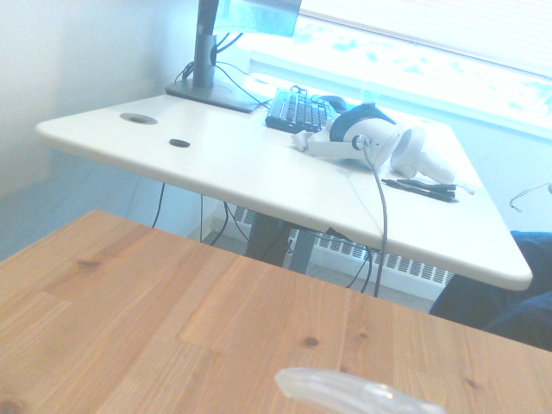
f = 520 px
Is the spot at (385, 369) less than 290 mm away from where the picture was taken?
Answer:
no
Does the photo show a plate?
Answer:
no
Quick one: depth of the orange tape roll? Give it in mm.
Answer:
not in the image
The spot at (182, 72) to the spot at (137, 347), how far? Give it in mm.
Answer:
1320
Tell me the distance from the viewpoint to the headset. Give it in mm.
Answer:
1097
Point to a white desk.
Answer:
(259, 172)
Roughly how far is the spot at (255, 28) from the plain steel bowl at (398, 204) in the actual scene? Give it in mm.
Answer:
not found
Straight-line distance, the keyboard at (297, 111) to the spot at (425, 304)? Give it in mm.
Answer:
1203
